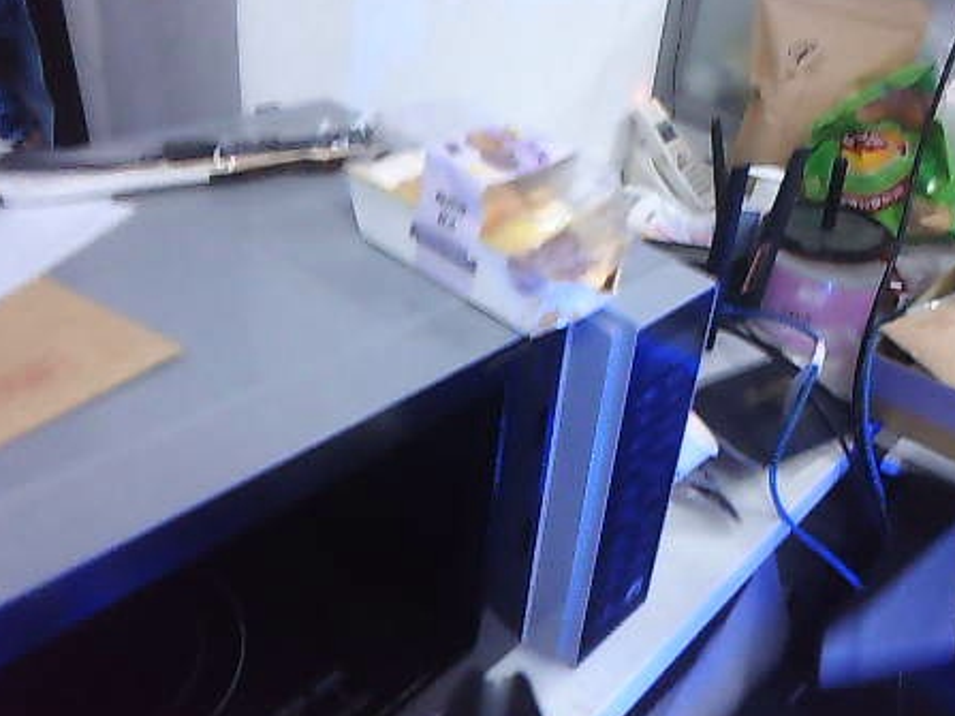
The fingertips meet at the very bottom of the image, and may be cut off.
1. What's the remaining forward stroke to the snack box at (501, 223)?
about 34 cm
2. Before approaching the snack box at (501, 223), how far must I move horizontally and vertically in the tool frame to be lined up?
3 cm left; 10 cm down
